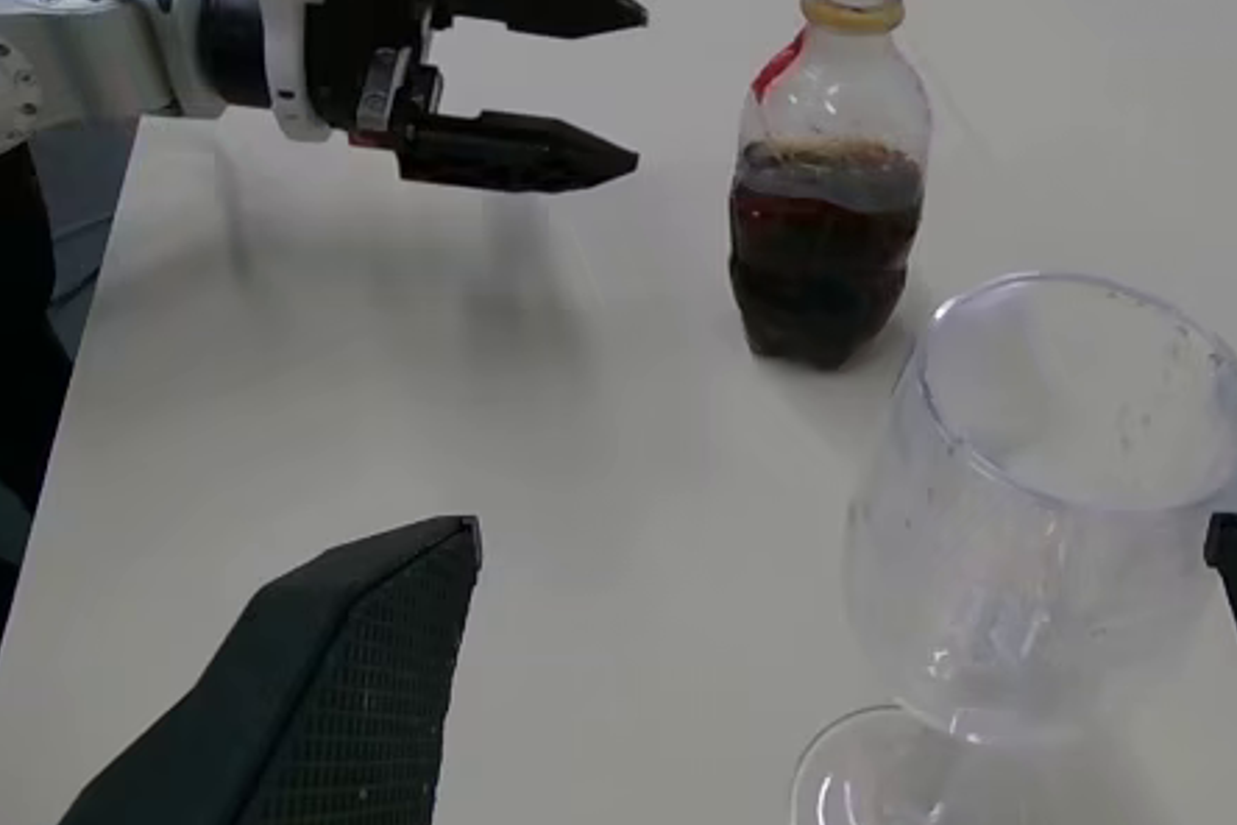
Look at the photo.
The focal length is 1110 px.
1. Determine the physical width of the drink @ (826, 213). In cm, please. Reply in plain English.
The drink @ (826, 213): about 6.1 cm.
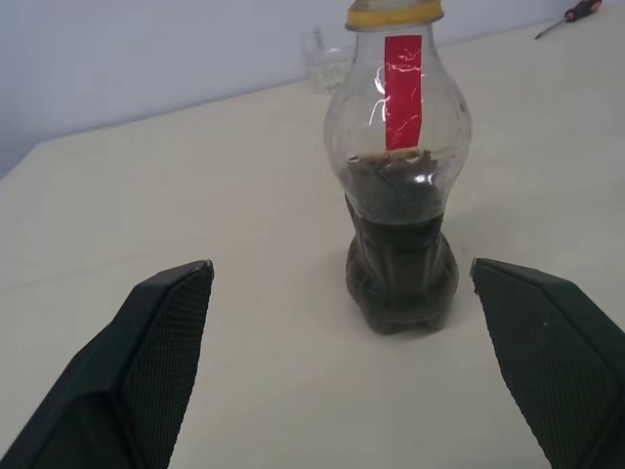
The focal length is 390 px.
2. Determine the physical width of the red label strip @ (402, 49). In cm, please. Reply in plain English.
The red label strip @ (402, 49): about 1.3 cm.
